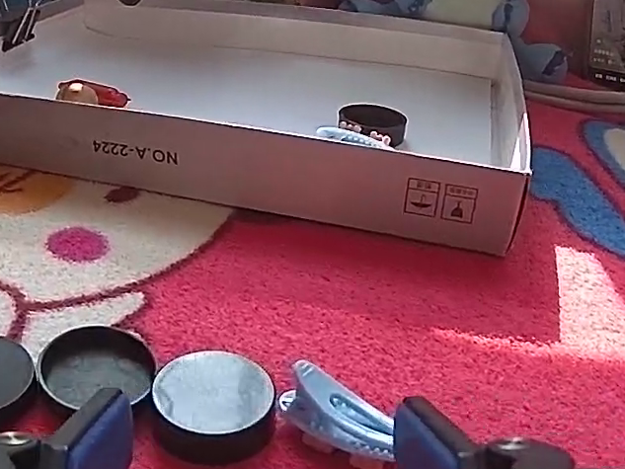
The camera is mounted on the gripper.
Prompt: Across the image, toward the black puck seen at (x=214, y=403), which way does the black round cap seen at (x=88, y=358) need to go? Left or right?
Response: Right.

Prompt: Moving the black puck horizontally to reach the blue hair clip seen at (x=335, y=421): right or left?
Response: Right.

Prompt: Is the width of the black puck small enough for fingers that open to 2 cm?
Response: No.

